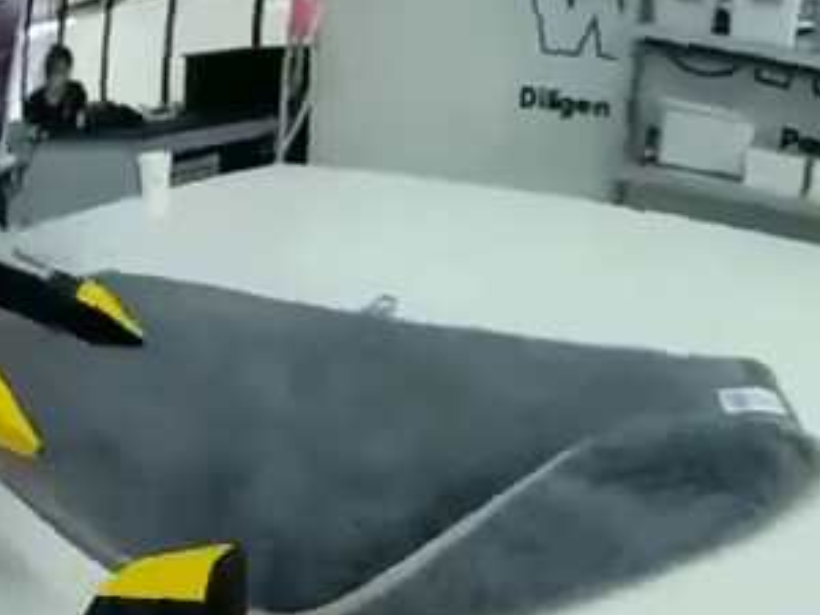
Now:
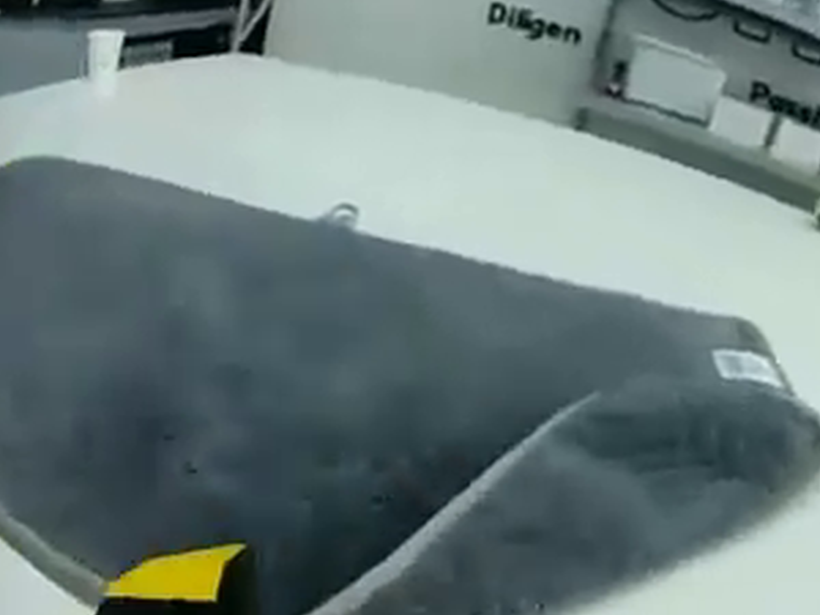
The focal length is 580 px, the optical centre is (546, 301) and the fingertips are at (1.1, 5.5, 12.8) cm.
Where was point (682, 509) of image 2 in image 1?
[673, 520]
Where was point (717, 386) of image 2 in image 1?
[713, 419]
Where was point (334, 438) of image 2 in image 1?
[371, 481]
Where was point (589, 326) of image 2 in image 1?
[604, 378]
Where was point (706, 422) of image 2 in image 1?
[695, 448]
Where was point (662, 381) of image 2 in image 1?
[657, 419]
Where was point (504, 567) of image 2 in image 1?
[509, 569]
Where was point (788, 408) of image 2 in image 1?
[774, 431]
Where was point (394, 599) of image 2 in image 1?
[411, 592]
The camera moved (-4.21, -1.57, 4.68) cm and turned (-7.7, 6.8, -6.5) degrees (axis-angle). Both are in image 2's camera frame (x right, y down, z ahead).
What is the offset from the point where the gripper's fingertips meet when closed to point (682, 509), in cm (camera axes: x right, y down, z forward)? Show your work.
Match in image 1: (673, 520)
Lens distortion: significant, but it mostly cancels in the depth
Corrected for the turn = (673, 520) rotated by (7.7, -6.8, 6.5) degrees = (579, 440)
Parallax in x = 579 - 682 = -103 px
Pixels from centre = 579 - 546 = 33 px
Depth = (focal length · move right - pixels from centre · move ahead) / parallax = (580 · (-4.21) - 33 · 4.68) / (-103) = (-2441.8 - 154.44) / (-103) = -2596.24 / (-103) = 25.2 cm
Right of the camera ≈ 6.3 cm
Down from the camera ≈ 9.6 cm
From the fingertips = (right, down, depth) - fingertips = (6.3, 9.6, 25.2) - (1.1, 5.5, 12.8) = (5.2, 4.1, 12.4) cm
Would the fingertips close on that exact spot? no
